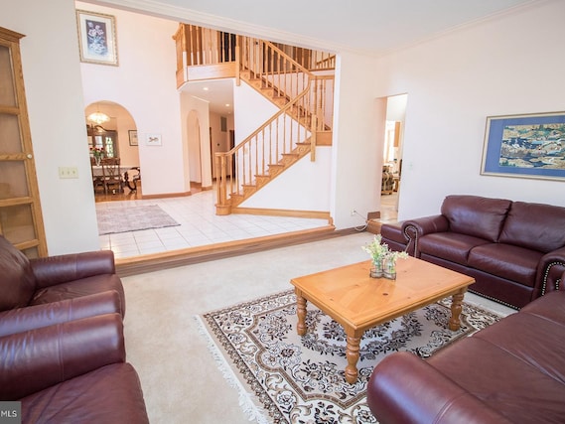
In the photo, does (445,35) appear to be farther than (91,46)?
No

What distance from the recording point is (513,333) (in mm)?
1653

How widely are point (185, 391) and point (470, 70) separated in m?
4.51

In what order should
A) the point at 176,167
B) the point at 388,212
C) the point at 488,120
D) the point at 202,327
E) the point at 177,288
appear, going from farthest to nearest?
the point at 176,167
the point at 388,212
the point at 488,120
the point at 177,288
the point at 202,327

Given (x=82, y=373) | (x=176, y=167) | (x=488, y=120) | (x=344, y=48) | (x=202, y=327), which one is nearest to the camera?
(x=82, y=373)

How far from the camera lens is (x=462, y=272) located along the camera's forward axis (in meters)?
3.12

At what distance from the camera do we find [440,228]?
143 inches

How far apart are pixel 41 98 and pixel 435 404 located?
3.69 m

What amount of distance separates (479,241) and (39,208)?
174 inches

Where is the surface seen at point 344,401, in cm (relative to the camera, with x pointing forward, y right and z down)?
(172, 34, 106)

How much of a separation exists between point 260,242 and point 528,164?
3.30m

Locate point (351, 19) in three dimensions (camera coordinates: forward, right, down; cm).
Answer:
(360, 79, -225)

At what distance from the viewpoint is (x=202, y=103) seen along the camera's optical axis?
29.8 feet

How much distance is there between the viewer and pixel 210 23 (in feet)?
11.6

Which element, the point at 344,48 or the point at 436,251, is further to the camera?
the point at 344,48

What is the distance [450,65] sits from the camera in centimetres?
403

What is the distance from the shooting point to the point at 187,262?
3.77 meters

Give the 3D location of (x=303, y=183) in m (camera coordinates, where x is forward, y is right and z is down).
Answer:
(5.96, 0.40, -0.56)

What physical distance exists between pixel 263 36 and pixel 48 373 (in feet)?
13.3

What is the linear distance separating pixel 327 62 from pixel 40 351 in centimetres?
828

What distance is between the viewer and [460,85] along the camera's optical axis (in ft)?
13.0

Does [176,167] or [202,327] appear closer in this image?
[202,327]

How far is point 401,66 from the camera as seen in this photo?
4636mm
